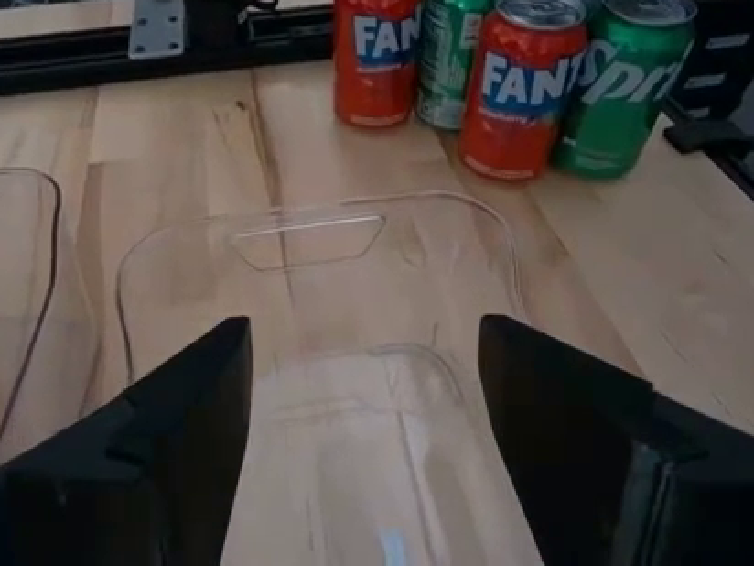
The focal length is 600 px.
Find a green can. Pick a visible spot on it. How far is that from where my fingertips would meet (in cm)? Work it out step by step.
Where the fingertips would meet: at (359, 346), depth ~ 11.0 cm
Green can: at (643, 24), depth ~ 35.0 cm
Ahead = object depth - fingertip depth = 35.0 - 11.0 = 24.0 cm
Right of the fingertips ~ 19.1 cm
Down from the fingertips ~ -14.9 cm
Straight-line distance = sqrt(ahead**2 + right**2 + down**2) = sqrt(24.0**2 + 19.1**2 + (-14.9)**2) = 34.1 cm
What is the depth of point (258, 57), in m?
0.55
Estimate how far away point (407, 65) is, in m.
0.44
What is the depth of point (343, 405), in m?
0.32
